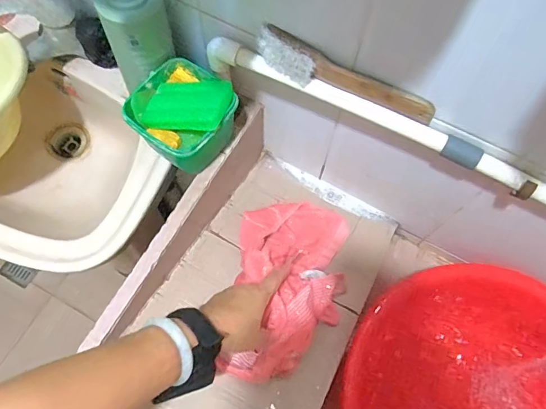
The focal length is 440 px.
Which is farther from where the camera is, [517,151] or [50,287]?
[50,287]

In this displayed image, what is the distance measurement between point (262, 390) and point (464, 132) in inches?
14.77

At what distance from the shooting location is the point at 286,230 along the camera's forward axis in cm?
67.1

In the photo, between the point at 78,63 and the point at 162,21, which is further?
the point at 78,63

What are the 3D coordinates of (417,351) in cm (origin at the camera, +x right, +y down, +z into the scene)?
(21.0, 21.3, 63.1)

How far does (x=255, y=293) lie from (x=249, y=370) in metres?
0.108

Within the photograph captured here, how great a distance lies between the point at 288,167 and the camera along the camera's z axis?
2.459 feet

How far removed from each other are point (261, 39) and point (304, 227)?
0.304 m

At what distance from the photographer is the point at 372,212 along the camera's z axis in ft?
2.373

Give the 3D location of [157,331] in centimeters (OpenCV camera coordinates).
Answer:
(-10.2, 11.2, 38.5)

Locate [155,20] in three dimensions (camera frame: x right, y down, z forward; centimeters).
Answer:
(-13.7, -21.4, 50.7)

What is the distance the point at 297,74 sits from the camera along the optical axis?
47.8 centimetres

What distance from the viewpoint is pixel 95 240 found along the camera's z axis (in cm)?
55.9

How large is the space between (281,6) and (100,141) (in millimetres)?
435

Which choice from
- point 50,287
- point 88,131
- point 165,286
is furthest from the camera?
point 50,287

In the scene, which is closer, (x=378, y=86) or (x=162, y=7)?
(x=378, y=86)

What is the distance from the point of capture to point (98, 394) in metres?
0.310

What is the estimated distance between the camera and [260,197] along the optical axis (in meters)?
0.719

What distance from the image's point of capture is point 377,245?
0.702 m

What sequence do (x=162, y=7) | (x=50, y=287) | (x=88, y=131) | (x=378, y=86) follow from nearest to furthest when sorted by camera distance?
1. (x=378, y=86)
2. (x=162, y=7)
3. (x=88, y=131)
4. (x=50, y=287)

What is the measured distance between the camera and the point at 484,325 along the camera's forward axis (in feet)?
2.077

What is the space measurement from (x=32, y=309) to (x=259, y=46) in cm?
115.8

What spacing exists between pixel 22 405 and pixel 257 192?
0.493 meters
